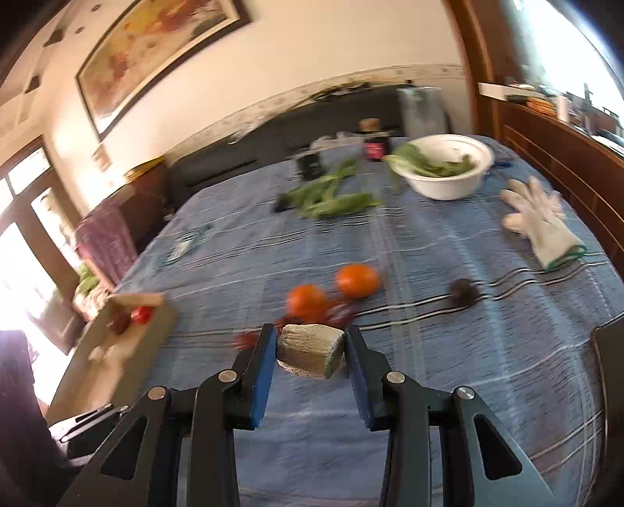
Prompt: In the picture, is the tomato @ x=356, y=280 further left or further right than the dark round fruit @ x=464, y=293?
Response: Left.

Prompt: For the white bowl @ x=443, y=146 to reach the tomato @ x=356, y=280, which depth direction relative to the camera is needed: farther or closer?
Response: Closer.

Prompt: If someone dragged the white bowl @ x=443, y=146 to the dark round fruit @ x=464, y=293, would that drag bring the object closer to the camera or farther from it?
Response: Closer.

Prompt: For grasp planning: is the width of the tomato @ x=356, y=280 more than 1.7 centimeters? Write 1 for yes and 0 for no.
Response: 1

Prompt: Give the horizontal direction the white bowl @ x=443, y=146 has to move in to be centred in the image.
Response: Left.

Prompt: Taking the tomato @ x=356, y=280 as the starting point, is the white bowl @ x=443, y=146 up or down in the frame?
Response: Up.

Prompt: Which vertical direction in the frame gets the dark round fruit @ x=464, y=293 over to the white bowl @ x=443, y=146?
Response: Up.

